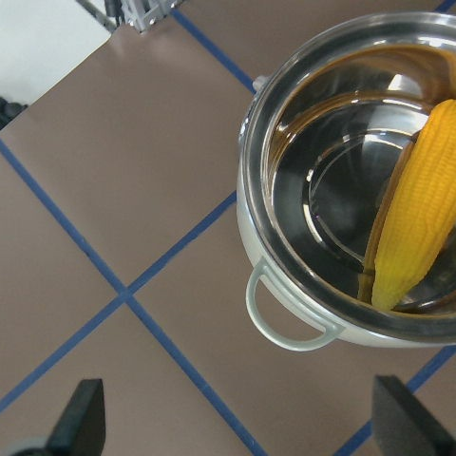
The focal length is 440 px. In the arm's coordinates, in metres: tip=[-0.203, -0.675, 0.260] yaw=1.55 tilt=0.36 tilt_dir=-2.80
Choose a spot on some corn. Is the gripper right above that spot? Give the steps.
Corn: pixel (447, 154)
Where the gripper would land: (251, 354)
Offset right in the picture: about 0.155 m
Offset up in the picture: about 0.147 m
Picture right, in the arm's axes = (cos(yaw), sin(yaw)) = (cos(1.55), sin(1.55)) = (0.021, 1.000)
Picture up, in the arm's axes = (-sin(yaw), cos(yaw)) = (-1.000, 0.021)
Move = offset right * picture right + offset up * picture up = 0.155 * (0.021, 1.000) + 0.147 * (-1.000, 0.021) = (-0.144, 0.158) m
Target = tip + move = (-0.203, -0.675) + (-0.144, 0.158) = (-0.347, -0.517) m
Distance to move = sqrt((-0.144)^2 + 0.158^2) = 0.214 m
Lined up (within 0.02 m)? 0.214 >= 0.02, so no
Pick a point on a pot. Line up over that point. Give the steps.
Pot: pixel (329, 123)
Where the gripper would land: (251, 354)
Offset right in the picture: about 0.076 m
Offset up in the picture: about 0.194 m
Picture right, in the arm's axes = (cos(yaw), sin(yaw)) = (cos(1.55), sin(1.55)) = (0.021, 1.000)
Picture up, in the arm's axes = (-sin(yaw), cos(yaw)) = (-1.000, 0.021)
Move = offset right * picture right + offset up * picture up = 0.076 * (0.021, 1.000) + 0.194 * (-1.000, 0.021) = (-0.192, 0.080) m
Target = tip + move = (-0.203, -0.675) + (-0.192, 0.080) = (-0.395, -0.595) m
Distance to move = sqrt((-0.192)^2 + 0.080^2) = 0.208 m
Lined up before moving (within 0.02 m)? 0.208 >= 0.02, so no
